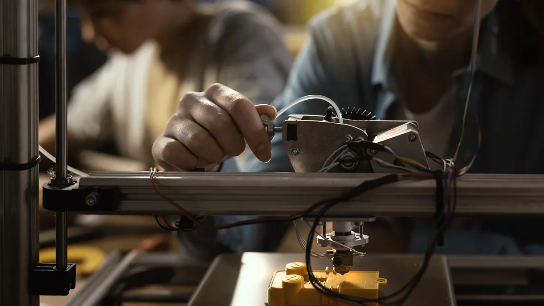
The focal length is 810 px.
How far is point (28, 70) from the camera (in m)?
0.631
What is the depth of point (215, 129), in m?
0.694
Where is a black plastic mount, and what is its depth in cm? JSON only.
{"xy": [80, 198], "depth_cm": 62.6}
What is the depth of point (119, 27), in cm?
156.9
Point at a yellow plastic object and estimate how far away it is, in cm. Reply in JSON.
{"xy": [78, 257], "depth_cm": 118.5}
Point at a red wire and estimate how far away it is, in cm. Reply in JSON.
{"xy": [234, 223], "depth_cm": 61.5}
